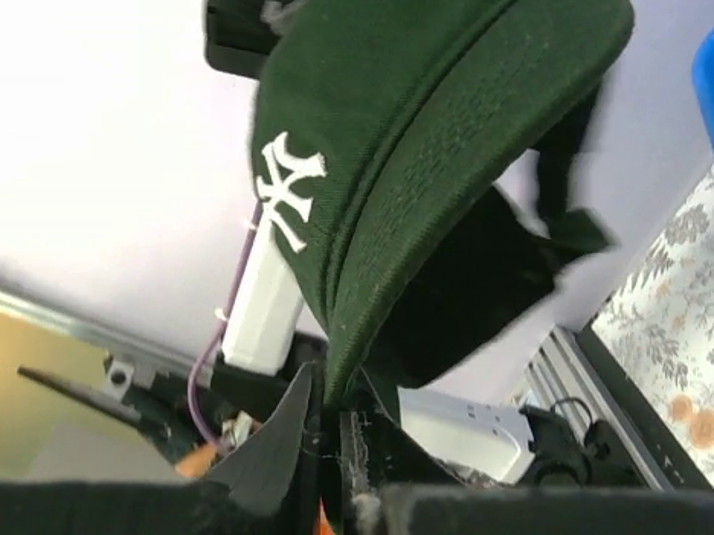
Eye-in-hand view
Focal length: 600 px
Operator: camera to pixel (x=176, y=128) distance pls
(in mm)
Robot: About 783 millimeters.
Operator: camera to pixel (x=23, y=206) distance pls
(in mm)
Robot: About 824 millimeters.
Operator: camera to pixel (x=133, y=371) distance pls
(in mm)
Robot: About 915 millimeters.
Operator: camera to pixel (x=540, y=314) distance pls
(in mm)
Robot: About 918 millimeters.
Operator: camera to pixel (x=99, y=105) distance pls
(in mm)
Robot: About 769 millimeters.
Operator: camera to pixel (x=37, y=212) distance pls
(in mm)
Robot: About 828 millimeters.
